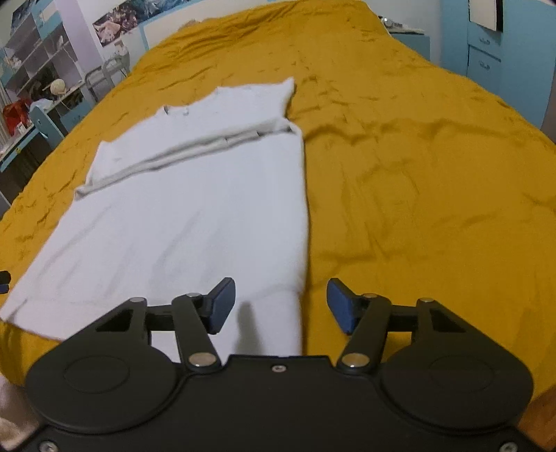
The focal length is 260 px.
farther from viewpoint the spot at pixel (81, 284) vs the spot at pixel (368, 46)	the spot at pixel (368, 46)
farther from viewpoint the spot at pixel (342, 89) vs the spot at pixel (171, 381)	the spot at pixel (342, 89)
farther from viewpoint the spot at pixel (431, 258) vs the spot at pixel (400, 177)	the spot at pixel (400, 177)
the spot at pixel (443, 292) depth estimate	6 inches
